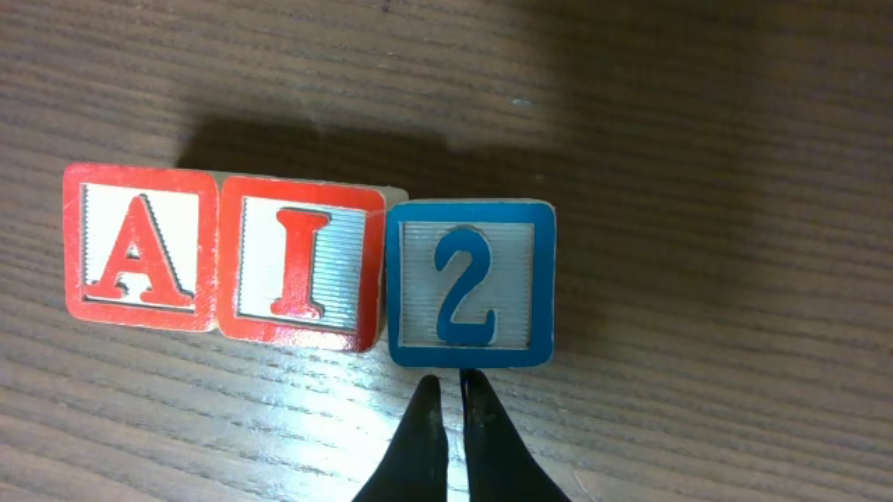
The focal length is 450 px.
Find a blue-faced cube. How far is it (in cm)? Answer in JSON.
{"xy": [469, 253], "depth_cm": 8.0}
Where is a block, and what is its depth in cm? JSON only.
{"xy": [137, 209], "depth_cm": 8.2}
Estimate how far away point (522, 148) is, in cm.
10.6
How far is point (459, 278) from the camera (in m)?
0.08
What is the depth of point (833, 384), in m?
0.11
